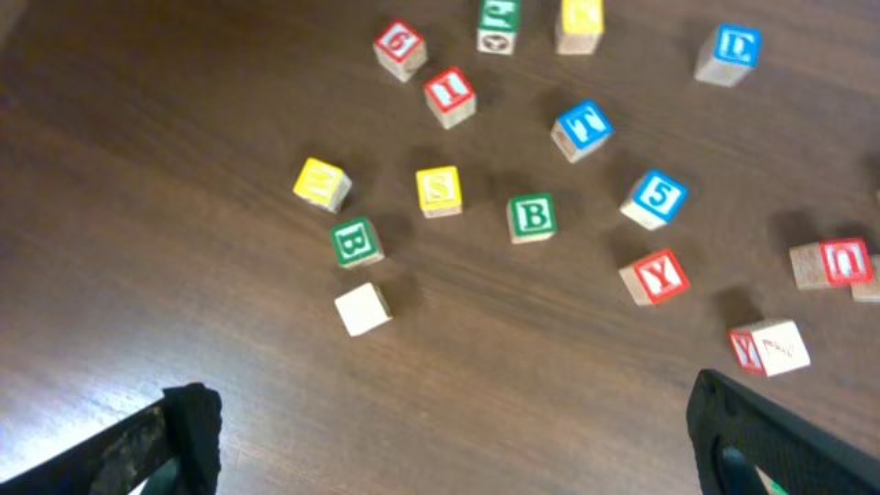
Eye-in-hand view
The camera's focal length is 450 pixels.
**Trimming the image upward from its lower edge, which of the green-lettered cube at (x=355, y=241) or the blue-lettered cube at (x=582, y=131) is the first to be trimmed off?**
The green-lettered cube

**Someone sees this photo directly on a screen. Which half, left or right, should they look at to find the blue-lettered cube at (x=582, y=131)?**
Right

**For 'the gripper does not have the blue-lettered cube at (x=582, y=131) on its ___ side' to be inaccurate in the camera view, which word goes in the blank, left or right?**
Right

